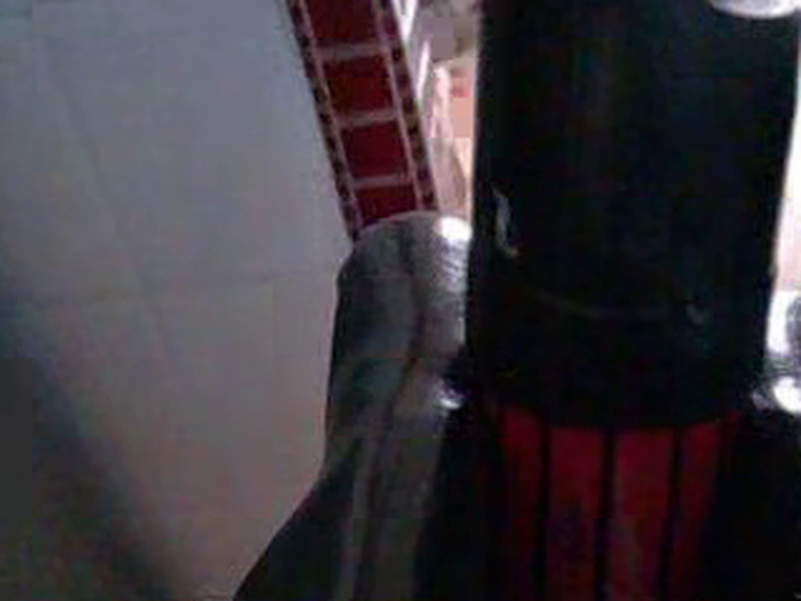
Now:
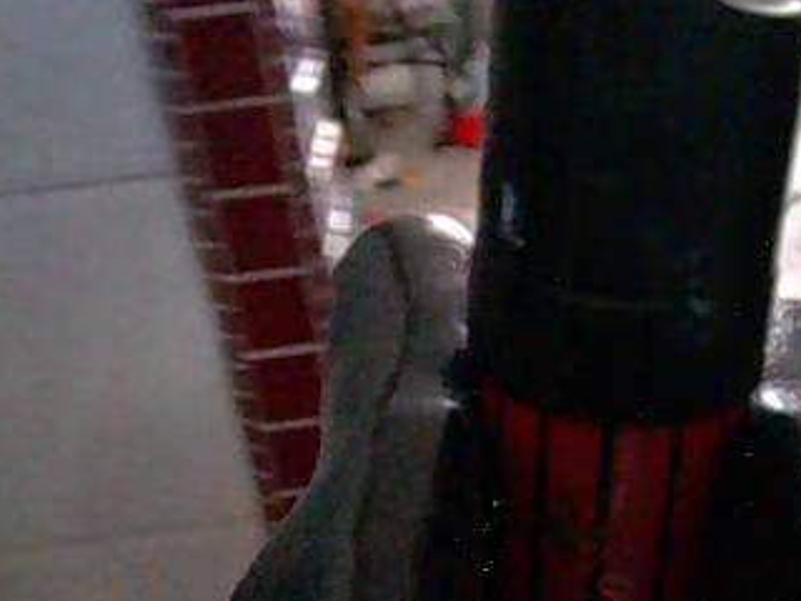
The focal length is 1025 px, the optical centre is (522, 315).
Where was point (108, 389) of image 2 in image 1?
[227, 152]
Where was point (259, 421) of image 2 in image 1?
[349, 180]
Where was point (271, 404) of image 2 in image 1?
[359, 164]
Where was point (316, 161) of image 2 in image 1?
out of view
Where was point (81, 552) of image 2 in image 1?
[213, 290]
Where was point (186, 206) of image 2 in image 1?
out of view
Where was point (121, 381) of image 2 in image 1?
[236, 146]
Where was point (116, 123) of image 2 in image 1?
out of view
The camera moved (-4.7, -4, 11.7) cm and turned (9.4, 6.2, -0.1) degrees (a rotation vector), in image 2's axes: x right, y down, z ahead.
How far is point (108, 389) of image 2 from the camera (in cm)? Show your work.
Same point in image 1: (227, 152)
Lens distortion: small
With the camera's turn undone = (227, 152) rotated by (-9.4, -6.2, 0.1) degrees = (107, 318)
Disparity in y = 318 − 389 = -71 px
Pixels from centre = 318 − 315 = 3 px
Depth = (focal length × move down − pixels from centre × move ahead) ÷ disparity = (1025 × (-4) − 3 × 11.7) ÷ (-71) = (-4100 − 35.1) ÷ (-71) = -4135.1 ÷ (-71) = 58.2 cm
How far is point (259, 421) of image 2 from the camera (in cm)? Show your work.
Same point in image 1: (349, 180)
Lens distortion: small
With the camera's turn undone = (349, 180) rotated by (-9.4, -6.2, 0.1) degrees = (234, 347)
Disparity in y = 347 − 421 = -74 px
Pixels from centre = 347 − 315 = 32 px
Depth = (focal length × move down − pixels from centre × move ahead) ÷ disparity = (1025 × (-4) − 32 × 11.7) ÷ (-74) = (-4100 − 374.4) ÷ (-74) = -4474.4 ÷ (-74) = 60.5 cm
